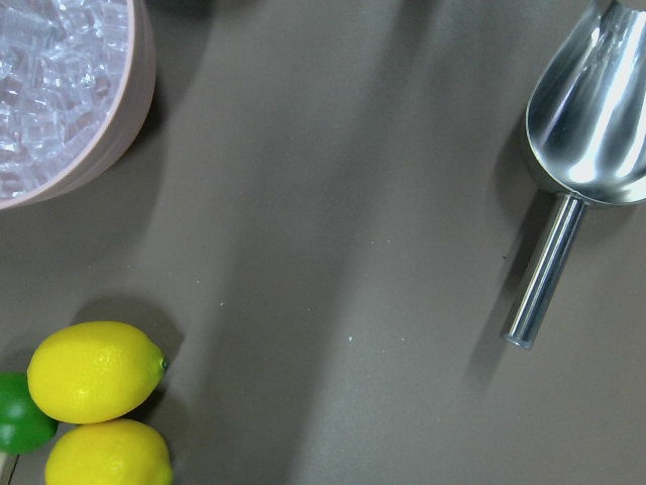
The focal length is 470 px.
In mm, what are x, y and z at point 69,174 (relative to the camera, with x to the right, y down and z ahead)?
(-141, -37, 258)

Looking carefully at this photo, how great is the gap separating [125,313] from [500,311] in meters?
0.276

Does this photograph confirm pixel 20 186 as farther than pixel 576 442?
No

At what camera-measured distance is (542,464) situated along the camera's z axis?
326mm

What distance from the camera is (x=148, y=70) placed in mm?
289

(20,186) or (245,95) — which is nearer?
(20,186)

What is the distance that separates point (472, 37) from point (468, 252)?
0.151 metres

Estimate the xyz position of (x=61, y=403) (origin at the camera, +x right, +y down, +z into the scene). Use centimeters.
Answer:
(-16.8, 10.4, 29.6)

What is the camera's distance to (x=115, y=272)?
35.6 centimetres

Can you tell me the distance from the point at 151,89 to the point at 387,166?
0.167 metres

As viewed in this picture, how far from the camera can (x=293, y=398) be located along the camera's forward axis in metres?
0.343

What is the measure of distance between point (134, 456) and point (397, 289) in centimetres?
20.8

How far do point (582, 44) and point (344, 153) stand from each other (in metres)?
0.171

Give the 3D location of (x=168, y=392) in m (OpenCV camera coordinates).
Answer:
(-0.118, 0.115, 0.353)

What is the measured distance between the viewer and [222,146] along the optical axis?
1.136ft

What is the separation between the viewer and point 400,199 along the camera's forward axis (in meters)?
0.334

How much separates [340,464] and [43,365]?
21.3cm

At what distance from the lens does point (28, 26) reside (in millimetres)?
299

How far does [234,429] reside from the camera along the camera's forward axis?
1.142ft

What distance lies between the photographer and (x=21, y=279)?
0.363 meters
